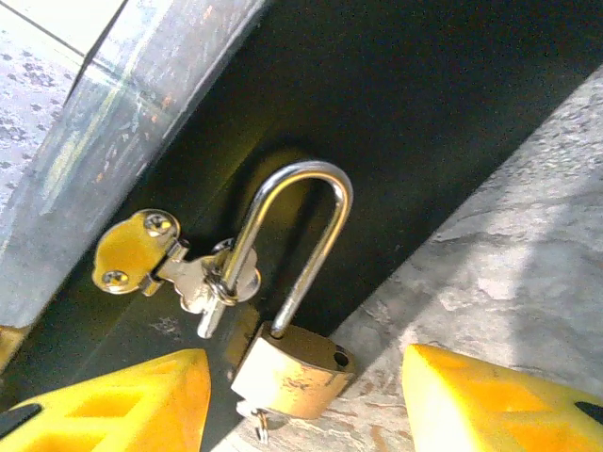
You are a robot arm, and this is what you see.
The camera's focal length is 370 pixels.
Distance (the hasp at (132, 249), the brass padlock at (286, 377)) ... 2.2 inches
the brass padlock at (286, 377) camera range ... 4.2 inches
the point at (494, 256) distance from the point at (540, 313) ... 0.7 inches
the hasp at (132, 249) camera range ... 3.2 inches
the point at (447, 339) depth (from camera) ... 4.1 inches
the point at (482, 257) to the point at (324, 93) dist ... 2.6 inches
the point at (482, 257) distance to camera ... 4.2 inches
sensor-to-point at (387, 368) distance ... 4.4 inches
